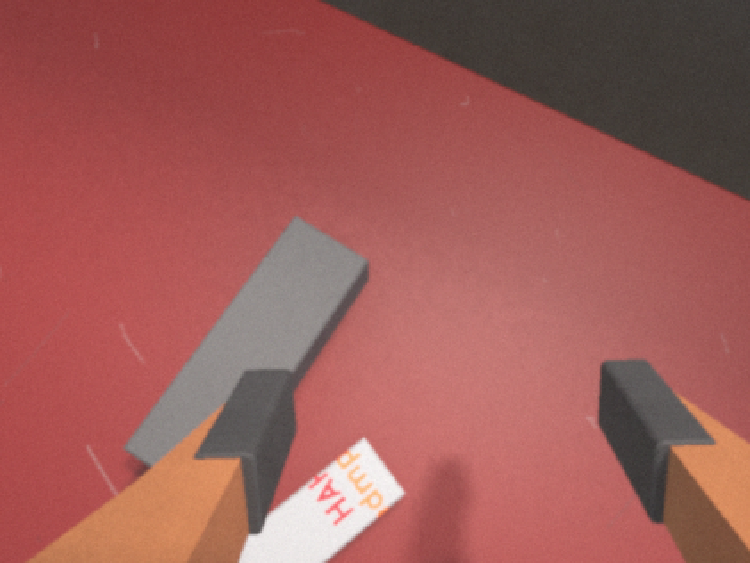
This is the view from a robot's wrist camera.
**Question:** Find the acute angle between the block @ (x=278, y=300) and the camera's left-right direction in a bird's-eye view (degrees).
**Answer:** Approximately 58 deg.

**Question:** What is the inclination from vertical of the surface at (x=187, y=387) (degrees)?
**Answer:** Approximately 90 deg.

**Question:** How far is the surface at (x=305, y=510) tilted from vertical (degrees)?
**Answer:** Approximately 90 deg.

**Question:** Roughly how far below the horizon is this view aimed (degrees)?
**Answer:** Approximately 75 deg.

